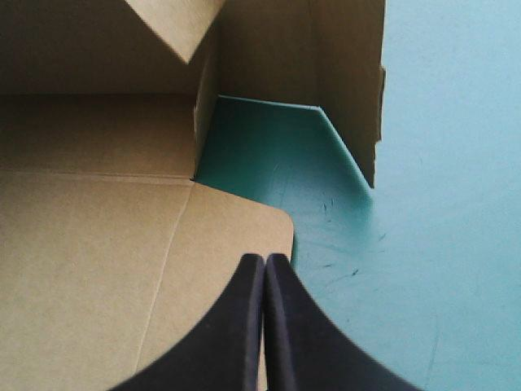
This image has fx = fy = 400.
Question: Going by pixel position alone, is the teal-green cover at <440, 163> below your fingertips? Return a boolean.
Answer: false

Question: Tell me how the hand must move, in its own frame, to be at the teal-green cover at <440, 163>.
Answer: 139 millimetres right / 29 millimetres down / 197 millimetres forward

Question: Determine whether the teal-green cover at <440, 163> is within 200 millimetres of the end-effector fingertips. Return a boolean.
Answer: false

